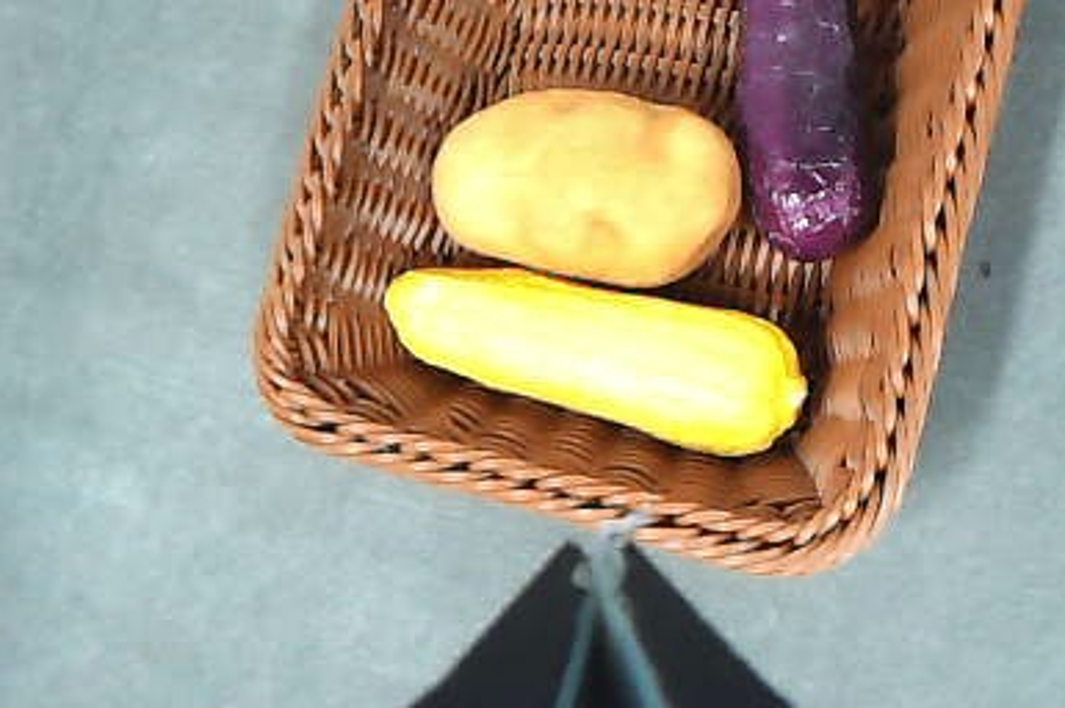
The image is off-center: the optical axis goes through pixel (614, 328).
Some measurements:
x, y, z in cm of the corn cob relative to the camera (x right, y down, z forward)?
(-0.5, 0.9, 35.7)

Write the position of the eggplant relative to the camera as x, y, z, in cm, using the axes x right, y down, z forward.
(5.5, -9.1, 36.5)

